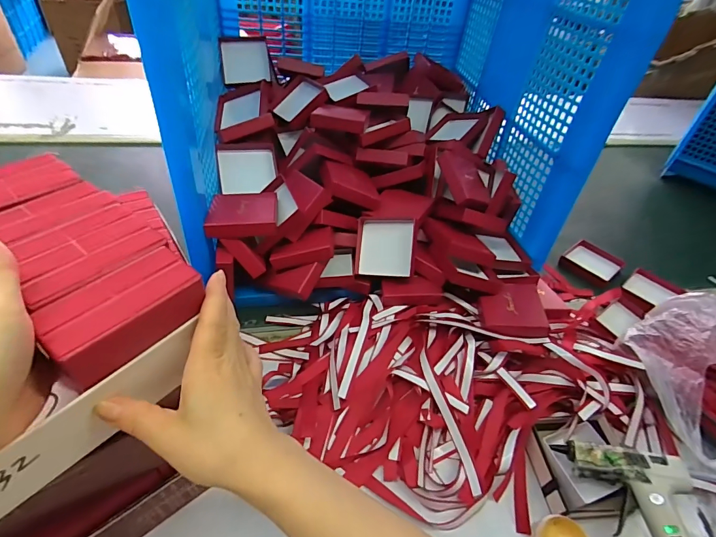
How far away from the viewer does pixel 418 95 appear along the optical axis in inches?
31.15

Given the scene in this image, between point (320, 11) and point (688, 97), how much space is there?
1942mm

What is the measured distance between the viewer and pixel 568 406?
50.2 cm

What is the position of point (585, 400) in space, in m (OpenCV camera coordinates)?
(0.297, 0.173, 0.505)

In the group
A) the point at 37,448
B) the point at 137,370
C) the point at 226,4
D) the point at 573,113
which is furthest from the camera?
the point at 226,4

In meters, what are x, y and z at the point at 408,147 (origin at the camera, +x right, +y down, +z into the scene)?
(0.086, -0.206, 0.661)

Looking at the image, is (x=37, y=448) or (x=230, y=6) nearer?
(x=37, y=448)

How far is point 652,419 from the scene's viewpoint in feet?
1.689

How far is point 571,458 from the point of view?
44.8cm

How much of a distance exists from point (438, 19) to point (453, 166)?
44.2cm

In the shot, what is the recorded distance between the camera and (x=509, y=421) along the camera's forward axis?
0.488 metres

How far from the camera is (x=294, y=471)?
234 millimetres

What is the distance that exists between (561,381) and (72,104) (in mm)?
1343

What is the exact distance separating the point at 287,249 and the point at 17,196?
31.2cm

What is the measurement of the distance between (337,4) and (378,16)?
3.49 inches

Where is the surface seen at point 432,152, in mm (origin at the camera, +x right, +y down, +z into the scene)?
(129, -201, 670)

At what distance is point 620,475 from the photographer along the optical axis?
0.420 metres

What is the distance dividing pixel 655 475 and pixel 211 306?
486mm

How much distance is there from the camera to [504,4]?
0.692 metres

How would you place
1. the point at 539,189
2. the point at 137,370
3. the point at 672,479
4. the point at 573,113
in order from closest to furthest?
the point at 137,370, the point at 672,479, the point at 573,113, the point at 539,189

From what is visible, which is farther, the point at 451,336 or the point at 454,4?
the point at 454,4

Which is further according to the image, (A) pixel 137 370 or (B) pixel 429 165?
(B) pixel 429 165

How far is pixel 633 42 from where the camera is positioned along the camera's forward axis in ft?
1.448
